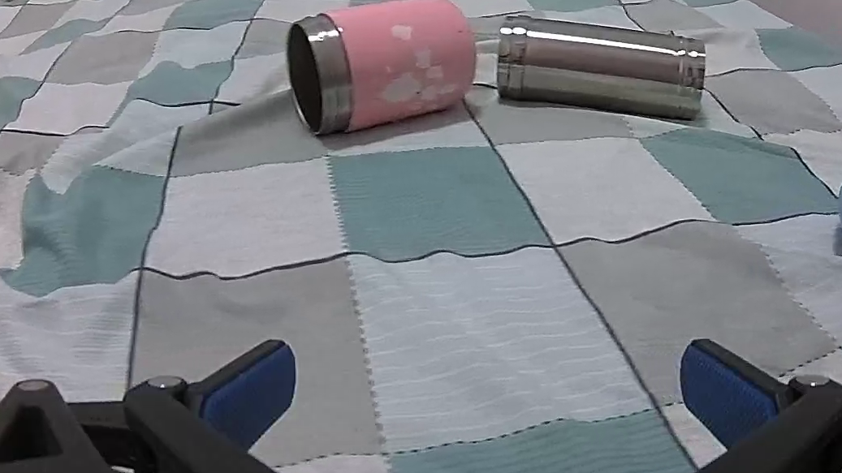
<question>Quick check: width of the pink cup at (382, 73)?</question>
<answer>0.079 m</answer>
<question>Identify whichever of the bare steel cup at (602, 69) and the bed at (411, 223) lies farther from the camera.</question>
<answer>the bare steel cup</answer>
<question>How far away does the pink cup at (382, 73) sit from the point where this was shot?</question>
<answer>0.371 m</answer>
